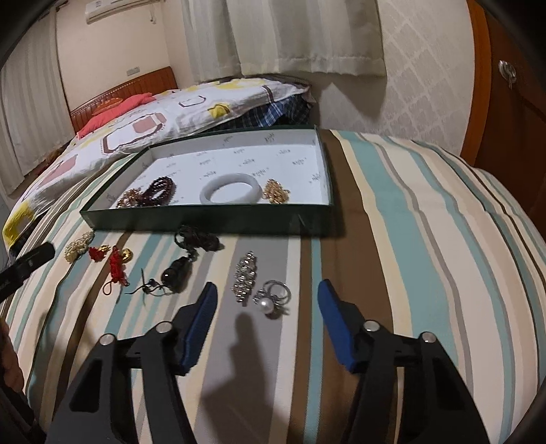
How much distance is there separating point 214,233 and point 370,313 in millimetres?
154

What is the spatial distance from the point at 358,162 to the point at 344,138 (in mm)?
115

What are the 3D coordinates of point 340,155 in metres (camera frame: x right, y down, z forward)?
(0.112, -0.119, 0.287)

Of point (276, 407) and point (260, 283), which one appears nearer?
point (276, 407)

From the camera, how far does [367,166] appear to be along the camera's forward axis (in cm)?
26.0

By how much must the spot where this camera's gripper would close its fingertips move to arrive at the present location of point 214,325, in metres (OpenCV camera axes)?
(-0.038, 0.029, 0.007)

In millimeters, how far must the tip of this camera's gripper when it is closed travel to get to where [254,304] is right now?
24

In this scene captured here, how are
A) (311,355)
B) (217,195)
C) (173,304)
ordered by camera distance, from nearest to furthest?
(311,355) → (173,304) → (217,195)

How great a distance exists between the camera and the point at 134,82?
1647mm

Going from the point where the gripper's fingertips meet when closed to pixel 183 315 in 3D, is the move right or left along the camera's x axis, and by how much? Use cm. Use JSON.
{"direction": "left", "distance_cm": 3.7}

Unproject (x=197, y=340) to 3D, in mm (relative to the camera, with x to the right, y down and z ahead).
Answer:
(-28, 43, 75)

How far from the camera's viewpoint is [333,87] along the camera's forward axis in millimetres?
728

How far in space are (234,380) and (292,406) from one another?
0.040 metres

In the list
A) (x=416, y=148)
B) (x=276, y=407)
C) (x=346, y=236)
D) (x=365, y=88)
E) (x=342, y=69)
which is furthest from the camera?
(x=365, y=88)

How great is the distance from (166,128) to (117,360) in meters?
0.768

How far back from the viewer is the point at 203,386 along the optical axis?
0.342ft

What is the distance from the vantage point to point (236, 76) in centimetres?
107.9

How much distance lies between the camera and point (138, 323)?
138 millimetres

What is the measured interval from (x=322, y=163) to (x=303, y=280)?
5.64 inches

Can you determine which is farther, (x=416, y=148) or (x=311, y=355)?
(x=416, y=148)

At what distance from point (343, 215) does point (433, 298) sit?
0.119m

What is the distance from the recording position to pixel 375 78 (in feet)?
1.811

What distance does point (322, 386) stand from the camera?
0.325 ft

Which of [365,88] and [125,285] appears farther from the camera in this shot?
[365,88]

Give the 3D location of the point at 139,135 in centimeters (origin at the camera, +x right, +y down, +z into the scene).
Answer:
(-45.1, -35.2, 58.3)

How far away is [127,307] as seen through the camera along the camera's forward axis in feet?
0.486

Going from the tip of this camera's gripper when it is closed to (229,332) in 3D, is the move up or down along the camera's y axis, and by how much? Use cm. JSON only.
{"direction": "down", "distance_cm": 3.1}
